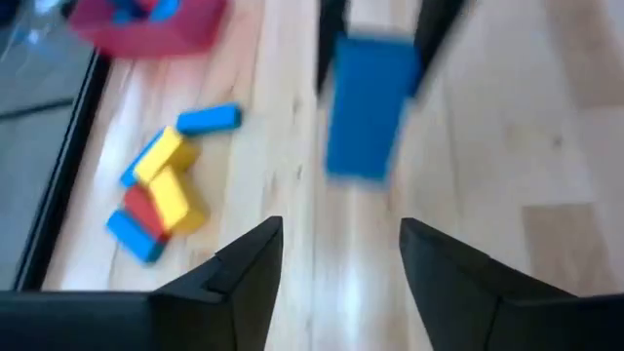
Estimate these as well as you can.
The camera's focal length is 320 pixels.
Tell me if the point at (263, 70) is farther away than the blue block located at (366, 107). Yes
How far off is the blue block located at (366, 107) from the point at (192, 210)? 23.2 cm
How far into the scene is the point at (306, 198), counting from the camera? 29.5 cm
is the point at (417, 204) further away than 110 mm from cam Yes
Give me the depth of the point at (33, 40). 228.5 cm
